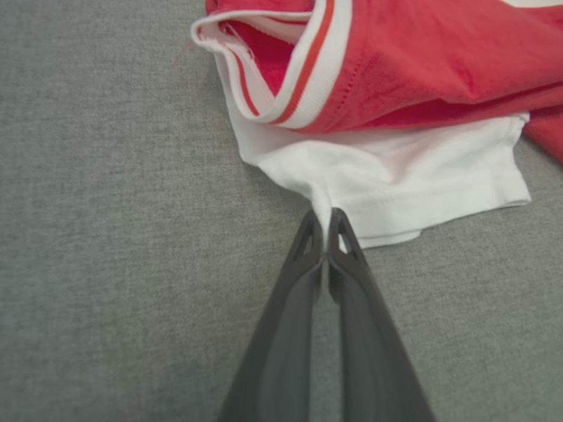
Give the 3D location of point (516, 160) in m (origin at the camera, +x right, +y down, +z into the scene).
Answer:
(0.122, -0.026, 0.134)

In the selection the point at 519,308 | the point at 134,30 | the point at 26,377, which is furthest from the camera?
the point at 134,30

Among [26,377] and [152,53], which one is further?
[152,53]

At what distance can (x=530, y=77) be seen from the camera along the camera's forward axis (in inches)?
4.22

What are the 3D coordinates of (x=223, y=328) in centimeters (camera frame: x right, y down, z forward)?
(-1.9, 4.0, 10.0)

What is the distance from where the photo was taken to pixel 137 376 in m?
0.09

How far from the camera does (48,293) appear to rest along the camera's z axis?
0.10m

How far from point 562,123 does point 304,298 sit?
0.543 ft

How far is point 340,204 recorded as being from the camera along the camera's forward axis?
0.11m

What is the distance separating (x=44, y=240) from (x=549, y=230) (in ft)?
0.69

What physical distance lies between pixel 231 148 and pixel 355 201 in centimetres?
5.5

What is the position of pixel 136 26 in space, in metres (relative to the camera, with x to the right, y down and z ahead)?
(-0.068, -0.087, 0.136)

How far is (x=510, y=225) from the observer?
0.404 ft

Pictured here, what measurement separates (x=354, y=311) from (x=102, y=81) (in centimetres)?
13.3

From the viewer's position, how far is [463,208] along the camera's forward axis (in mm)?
121

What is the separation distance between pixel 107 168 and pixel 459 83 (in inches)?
5.49

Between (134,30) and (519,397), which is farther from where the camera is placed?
(134,30)

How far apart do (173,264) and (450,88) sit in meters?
0.12

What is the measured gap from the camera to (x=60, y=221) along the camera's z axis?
104 millimetres

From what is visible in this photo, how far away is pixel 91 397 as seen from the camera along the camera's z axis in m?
0.09

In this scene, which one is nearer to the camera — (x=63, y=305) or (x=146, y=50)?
(x=63, y=305)

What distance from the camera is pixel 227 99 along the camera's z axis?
12.2cm

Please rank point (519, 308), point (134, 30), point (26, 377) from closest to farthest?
1. point (26, 377)
2. point (519, 308)
3. point (134, 30)
